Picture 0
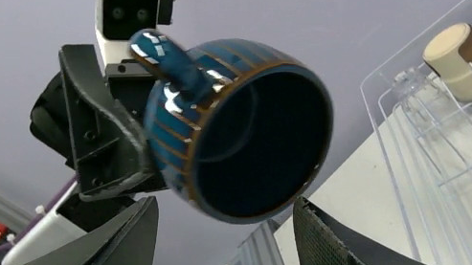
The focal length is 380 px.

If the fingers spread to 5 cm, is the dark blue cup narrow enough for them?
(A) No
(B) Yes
A
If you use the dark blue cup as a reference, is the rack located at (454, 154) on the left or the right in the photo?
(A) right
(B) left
A
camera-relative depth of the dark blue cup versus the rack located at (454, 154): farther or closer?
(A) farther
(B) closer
B
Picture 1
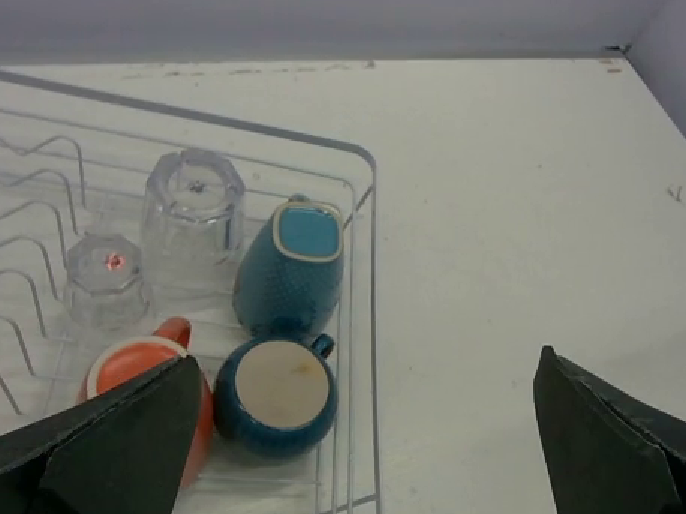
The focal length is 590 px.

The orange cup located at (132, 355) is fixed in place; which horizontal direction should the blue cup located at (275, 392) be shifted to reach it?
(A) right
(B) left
B
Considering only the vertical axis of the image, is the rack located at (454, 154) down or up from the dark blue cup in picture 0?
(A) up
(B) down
B
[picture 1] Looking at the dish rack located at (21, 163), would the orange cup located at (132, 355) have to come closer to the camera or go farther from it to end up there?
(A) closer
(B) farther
B
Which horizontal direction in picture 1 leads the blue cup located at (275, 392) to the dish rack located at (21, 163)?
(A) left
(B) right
A
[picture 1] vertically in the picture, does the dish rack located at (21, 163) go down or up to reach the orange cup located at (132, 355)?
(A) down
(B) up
A
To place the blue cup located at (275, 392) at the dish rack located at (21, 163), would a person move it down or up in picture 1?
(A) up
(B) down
A
